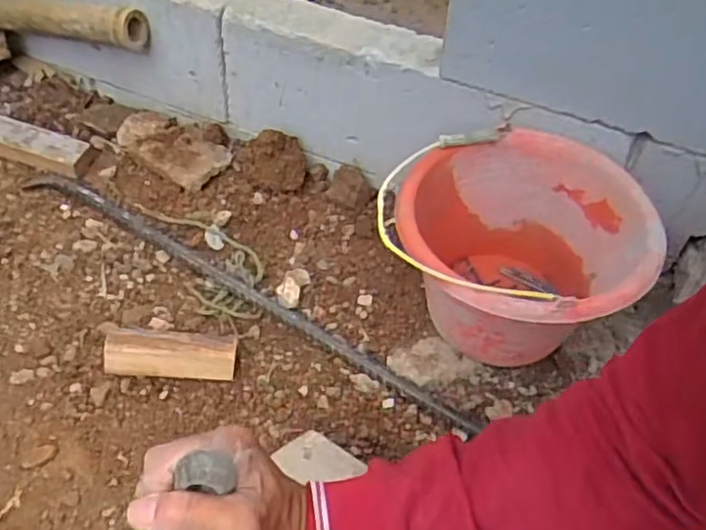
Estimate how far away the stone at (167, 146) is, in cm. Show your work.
Opposite edges: (127, 117), (224, 170)
Real span ≈ 18.1 cm
Span in the image = sqrt((224 - 127)^2 + (170 - 117)^2) = 111 px
Focal length ≈ 650 px
Distance = focal length * real span / span in the image = 650 * 18.1 / 111 = 106.0 cm
